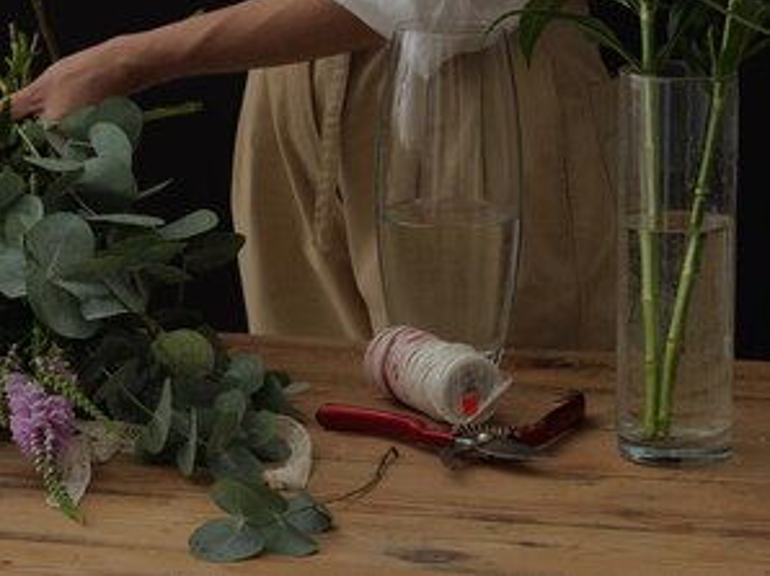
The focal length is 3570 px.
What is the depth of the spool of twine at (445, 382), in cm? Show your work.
Edge pixels: (366, 346), (498, 403)
True span across the view ~ 10.1 cm
Span in pixels = sqrt((498 - 366)**2 + (403 - 346)**2) = 144 px
Depth = focal length * true span / span in pixels = 3570 * 10.1 / 144 = 250.4 cm
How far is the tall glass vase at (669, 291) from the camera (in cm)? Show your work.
Edge pixels: (676, 76), (676, 462)
True span across the view ~ 26.4 cm
Span in pixels = 462 - 76 = 386 px
Depth = focal length * true span / span in pixels = 3570 * 26.4 / 386 = 244.2 cm
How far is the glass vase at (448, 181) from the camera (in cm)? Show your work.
Edge pixels: (501, 40), (490, 359)
True span across the view ~ 22.9 cm
Span in pixels = sqrt((501 - 490)**2 + (359 - 40)**2) = 319 px
Depth = focal length * true span / span in pixels = 3570 * 22.9 / 319 = 256.3 cm
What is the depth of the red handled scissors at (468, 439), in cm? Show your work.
Edge pixels: (321, 427), (588, 415)
True span across the view ~ 18.8 cm
Span in pixels = sqrt((588 - 321)**2 + (427 - 415)**2) = 267 px
Depth = focal length * true span / span in pixels = 3570 * 18.8 / 267 = 251.4 cm
